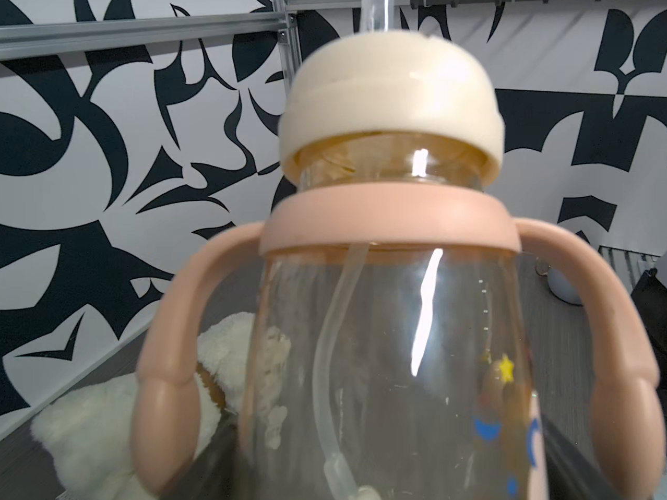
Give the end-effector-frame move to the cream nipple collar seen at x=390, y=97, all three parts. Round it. Right 0 centimeters, up 8 centimeters, forward 1 centimeter
